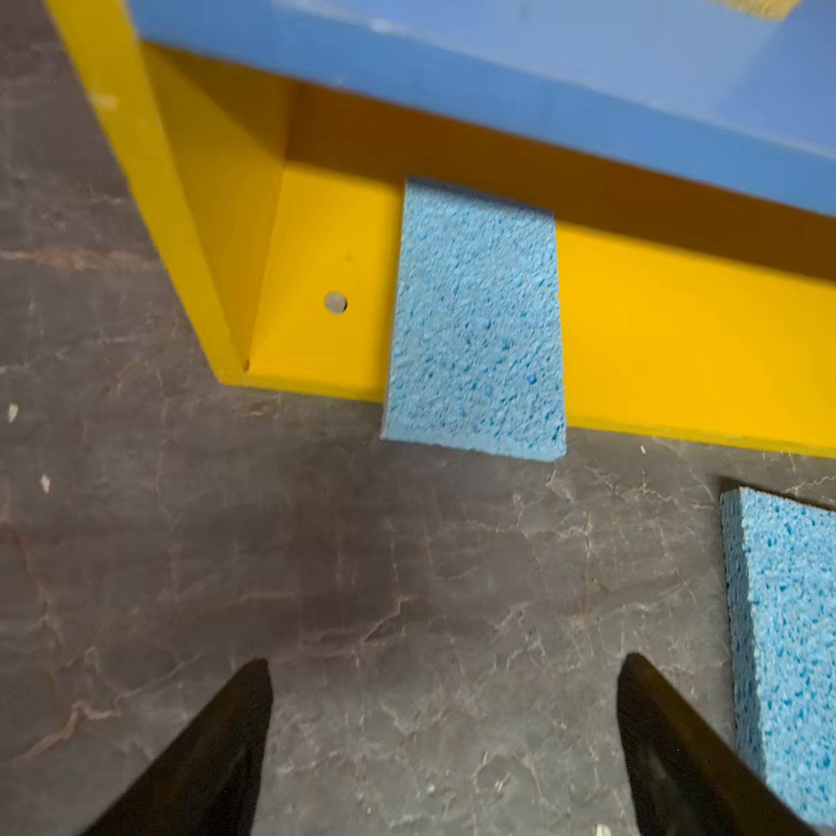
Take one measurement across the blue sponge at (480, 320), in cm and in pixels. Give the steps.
Physical size ≈ 7.5 cm
Edge pixels: (394, 312), (560, 328)
Size in the image = √((560 - 394)² + (328 - 312)²) = 167 px
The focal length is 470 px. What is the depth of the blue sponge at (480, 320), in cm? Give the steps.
Depth = focal length × physical size / size in the image = 470 × 7.5 / 167 = 21.1 cm
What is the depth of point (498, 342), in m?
0.20
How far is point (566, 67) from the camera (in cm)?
8.2
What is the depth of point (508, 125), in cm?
8.9
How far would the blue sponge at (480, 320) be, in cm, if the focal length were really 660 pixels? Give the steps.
Depth = focal length × physical size / size in the image = 660 × 7.5 / 167 = 29.6 cm
